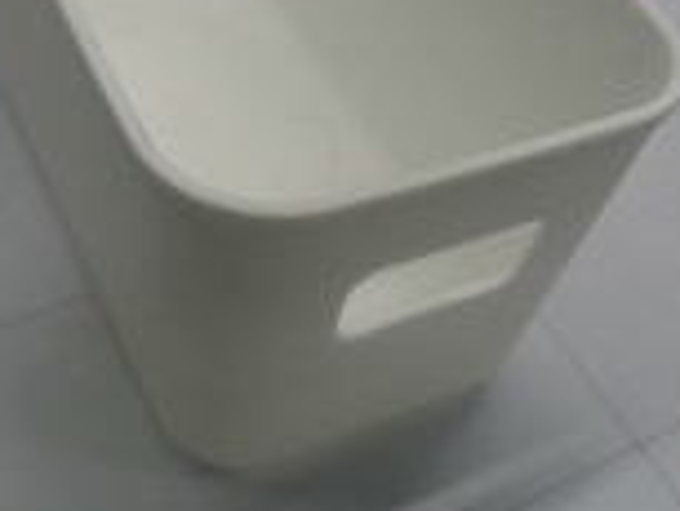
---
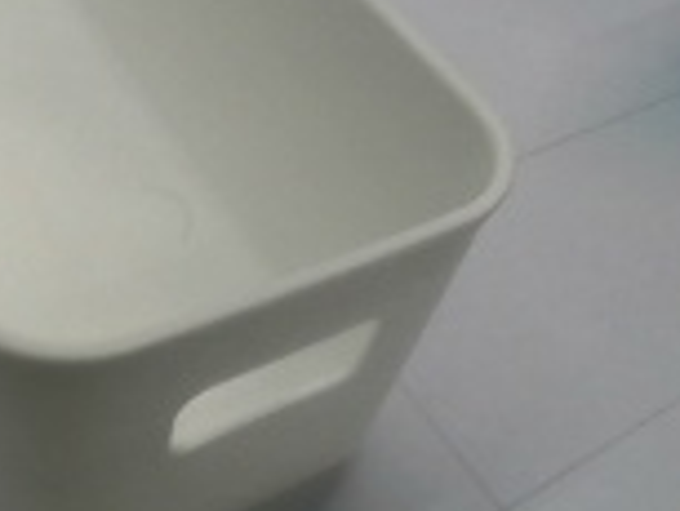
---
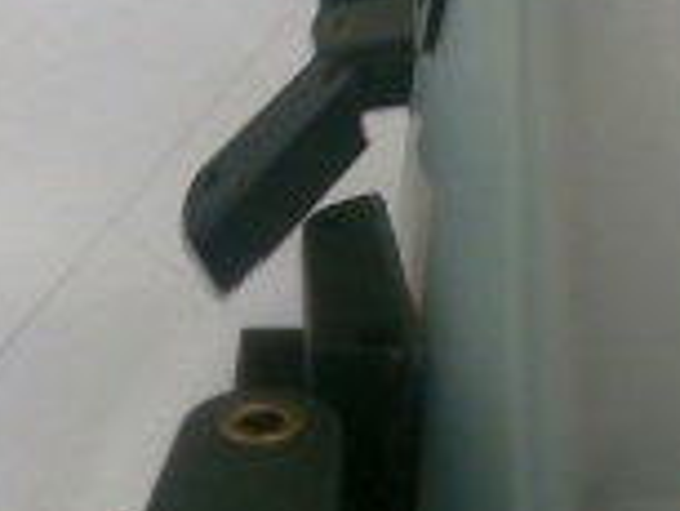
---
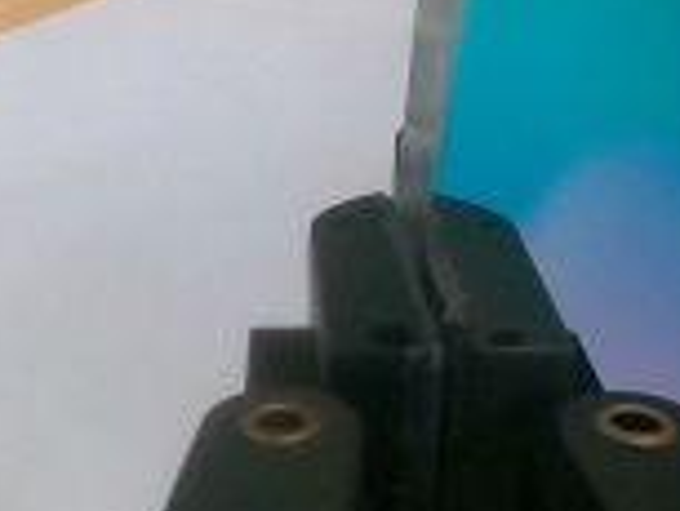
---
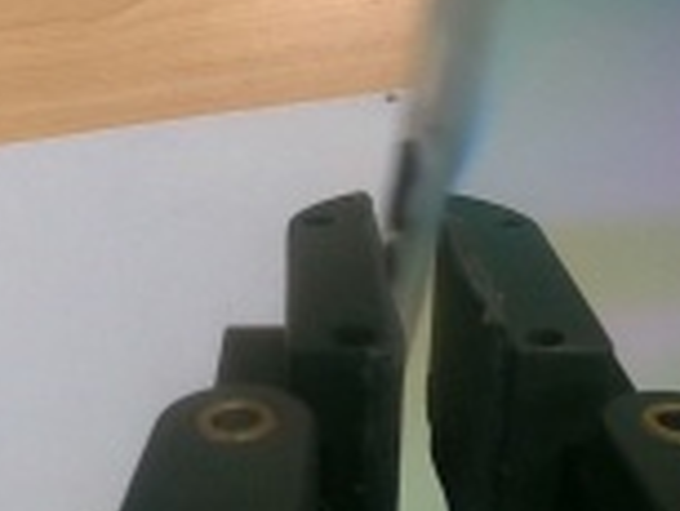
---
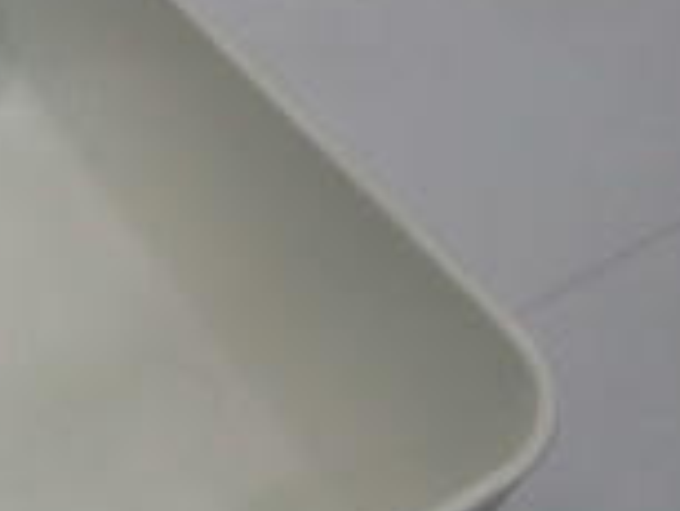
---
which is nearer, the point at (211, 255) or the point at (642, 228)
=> The point at (211, 255).
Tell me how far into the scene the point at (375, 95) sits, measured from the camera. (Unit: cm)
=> 35.6 cm.
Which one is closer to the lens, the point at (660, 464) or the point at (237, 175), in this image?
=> The point at (237, 175).
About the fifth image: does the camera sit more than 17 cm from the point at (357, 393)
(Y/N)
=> N.
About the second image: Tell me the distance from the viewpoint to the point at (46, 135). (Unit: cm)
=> 27.8 cm.
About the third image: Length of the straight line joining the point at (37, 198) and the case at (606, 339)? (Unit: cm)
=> 28.3 cm.
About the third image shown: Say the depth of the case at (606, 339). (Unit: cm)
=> 5.7 cm.
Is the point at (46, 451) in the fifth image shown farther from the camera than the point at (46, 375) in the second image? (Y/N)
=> Y.
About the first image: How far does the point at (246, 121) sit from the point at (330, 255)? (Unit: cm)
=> 14.1 cm.
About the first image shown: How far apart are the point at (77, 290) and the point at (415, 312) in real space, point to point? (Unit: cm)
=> 9.6 cm.
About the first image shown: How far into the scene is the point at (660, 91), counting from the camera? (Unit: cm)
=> 16.5 cm.
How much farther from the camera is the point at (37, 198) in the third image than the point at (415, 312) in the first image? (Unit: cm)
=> 13.8 cm.
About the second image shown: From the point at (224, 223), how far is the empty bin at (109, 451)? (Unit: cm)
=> 12.3 cm.
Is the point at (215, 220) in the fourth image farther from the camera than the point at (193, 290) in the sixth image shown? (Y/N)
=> Y.
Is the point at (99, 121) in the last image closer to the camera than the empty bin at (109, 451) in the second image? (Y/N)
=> N.
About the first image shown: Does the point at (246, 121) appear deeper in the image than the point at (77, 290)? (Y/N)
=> Y.
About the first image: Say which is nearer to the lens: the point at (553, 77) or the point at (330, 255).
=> The point at (330, 255).
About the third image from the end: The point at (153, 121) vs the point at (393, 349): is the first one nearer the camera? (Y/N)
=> N.
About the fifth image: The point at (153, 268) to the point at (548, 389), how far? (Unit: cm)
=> 14.6 cm.
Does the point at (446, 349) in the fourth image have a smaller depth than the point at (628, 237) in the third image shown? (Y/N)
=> N.
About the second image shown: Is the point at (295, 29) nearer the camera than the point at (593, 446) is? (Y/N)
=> Y.
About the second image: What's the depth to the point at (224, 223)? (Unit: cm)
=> 26.4 cm.
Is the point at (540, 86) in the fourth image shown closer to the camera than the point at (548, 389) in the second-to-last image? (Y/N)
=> N.
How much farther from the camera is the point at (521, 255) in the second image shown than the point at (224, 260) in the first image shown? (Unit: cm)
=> 14.5 cm.
